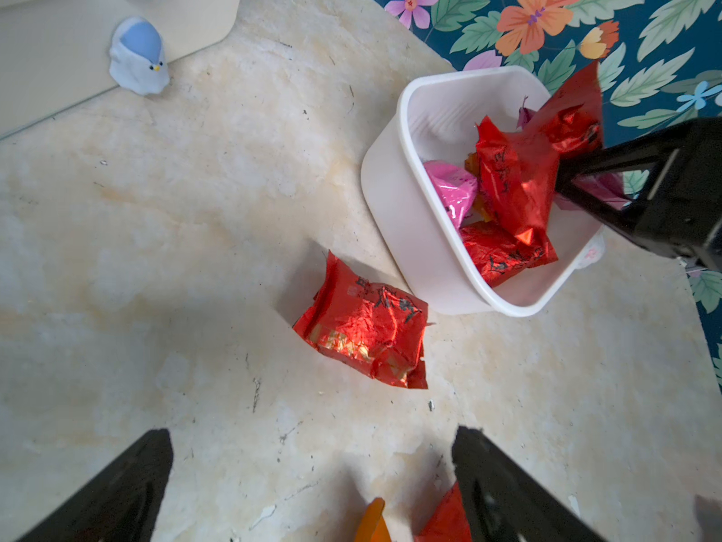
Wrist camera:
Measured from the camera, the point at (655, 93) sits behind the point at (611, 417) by 0.068m.
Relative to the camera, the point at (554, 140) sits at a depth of 0.215m.
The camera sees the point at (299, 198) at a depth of 0.211m.
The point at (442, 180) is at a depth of 0.209m.
